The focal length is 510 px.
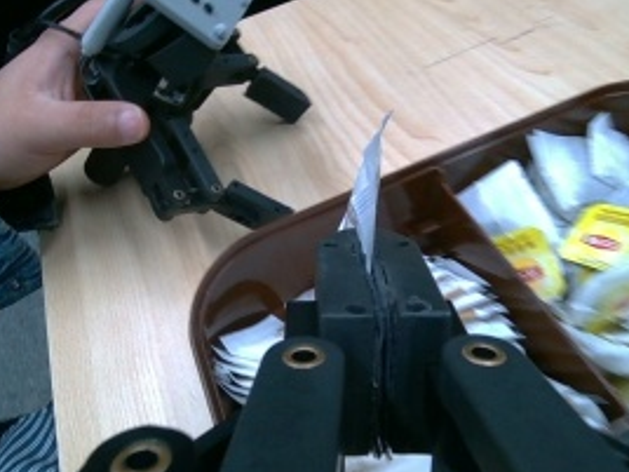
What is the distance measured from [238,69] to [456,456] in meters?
0.289

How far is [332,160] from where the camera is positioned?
0.327m

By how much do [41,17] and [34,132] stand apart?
0.064m

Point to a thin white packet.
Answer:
(364, 189)

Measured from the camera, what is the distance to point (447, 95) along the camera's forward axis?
0.347 meters

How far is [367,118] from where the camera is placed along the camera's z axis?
34.5 centimetres

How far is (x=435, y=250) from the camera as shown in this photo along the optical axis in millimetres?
263

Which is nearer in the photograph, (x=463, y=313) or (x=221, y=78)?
(x=463, y=313)

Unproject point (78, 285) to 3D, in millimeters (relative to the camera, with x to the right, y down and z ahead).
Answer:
(-138, 29, 297)

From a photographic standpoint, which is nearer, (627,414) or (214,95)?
(627,414)

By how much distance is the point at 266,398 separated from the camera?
0.063m

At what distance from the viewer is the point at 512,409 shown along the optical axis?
61mm

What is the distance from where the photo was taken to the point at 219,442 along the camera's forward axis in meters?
0.065

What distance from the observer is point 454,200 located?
8.90 inches

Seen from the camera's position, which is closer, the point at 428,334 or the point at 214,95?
the point at 428,334

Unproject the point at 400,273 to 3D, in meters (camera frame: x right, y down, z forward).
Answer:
(0.016, 0.007, 0.094)

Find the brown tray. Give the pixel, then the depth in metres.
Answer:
(275, 261), 0.232 metres

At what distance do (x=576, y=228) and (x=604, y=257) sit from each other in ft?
0.069

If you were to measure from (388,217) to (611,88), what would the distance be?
0.122m
